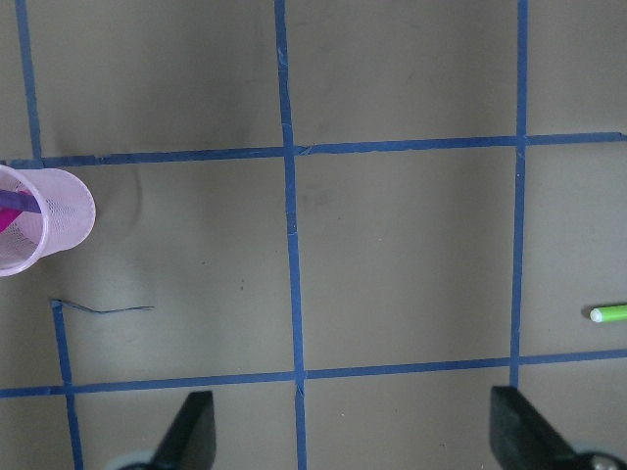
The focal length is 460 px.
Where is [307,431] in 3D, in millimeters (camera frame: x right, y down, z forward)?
(-9, 218, 506)

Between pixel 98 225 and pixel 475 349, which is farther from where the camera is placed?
pixel 475 349

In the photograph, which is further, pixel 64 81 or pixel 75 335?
pixel 75 335

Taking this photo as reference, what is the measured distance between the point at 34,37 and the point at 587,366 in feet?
2.19

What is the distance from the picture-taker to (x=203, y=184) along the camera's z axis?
0.46m

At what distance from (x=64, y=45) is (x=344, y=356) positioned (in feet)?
1.37

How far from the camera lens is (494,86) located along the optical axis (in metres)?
0.46

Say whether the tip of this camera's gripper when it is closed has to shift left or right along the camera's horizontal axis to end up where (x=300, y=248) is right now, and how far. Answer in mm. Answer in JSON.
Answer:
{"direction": "left", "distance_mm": 28}

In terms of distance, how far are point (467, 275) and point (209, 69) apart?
0.34 metres

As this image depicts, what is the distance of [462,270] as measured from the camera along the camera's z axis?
48.6 centimetres

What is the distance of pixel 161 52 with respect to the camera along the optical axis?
438 mm

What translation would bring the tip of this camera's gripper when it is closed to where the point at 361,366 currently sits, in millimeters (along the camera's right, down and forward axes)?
(38, 86, 337)

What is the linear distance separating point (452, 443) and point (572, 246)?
0.26 metres

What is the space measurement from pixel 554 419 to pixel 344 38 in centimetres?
47.6

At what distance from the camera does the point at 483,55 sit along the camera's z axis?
453 millimetres

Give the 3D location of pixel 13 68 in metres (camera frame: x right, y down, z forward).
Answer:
(-0.289, -0.160, 0.433)

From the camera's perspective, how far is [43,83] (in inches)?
17.20

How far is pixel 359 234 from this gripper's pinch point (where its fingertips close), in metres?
0.32

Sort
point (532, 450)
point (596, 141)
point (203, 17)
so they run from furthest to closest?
point (596, 141) > point (203, 17) > point (532, 450)

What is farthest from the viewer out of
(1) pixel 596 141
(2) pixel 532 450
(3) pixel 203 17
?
(1) pixel 596 141

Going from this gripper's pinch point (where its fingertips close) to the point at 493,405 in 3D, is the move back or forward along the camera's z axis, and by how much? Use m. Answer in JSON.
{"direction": "back", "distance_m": 0.018}

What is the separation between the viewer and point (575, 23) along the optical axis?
0.45 meters

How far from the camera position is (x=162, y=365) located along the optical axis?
1.596 ft

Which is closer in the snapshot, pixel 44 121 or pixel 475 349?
pixel 44 121

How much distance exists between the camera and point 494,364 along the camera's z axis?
0.50 metres

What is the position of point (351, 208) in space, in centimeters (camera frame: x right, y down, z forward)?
(3.7, -2.8, 47.0)

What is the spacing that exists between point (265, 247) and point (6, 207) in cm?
22.6
